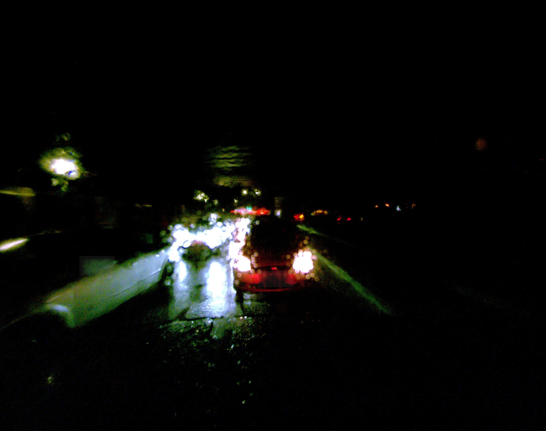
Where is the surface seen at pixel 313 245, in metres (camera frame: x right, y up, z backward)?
(1.92, -1.35, -9.30)

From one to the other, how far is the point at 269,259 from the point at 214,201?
244ft

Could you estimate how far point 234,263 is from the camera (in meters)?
3.72

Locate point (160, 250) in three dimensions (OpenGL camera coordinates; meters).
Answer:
(-2.54, -0.75, -4.29)

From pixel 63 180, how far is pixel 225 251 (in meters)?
5.89

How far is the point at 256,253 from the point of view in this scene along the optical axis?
4002mm

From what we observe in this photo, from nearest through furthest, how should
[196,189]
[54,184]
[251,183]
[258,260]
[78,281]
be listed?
[78,281] → [258,260] → [54,184] → [251,183] → [196,189]

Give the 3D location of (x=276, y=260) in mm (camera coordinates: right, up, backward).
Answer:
(46, -841, -3816)

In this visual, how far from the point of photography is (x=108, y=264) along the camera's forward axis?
2.68 metres

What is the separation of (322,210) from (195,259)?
6602cm

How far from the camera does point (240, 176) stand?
16.4 m

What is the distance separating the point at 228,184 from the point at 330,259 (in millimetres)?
16659

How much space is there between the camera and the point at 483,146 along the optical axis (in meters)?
2.76

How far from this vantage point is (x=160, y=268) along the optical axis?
13.3 feet

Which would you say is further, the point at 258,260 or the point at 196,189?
the point at 196,189

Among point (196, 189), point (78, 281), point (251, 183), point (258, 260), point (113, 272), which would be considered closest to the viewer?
point (78, 281)

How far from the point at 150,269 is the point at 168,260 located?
683mm

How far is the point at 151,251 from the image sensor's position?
400 centimetres

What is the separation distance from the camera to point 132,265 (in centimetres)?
330

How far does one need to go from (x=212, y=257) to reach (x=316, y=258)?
430 cm

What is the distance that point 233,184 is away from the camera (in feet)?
68.1

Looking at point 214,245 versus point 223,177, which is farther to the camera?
point 223,177

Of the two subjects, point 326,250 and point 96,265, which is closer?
point 96,265
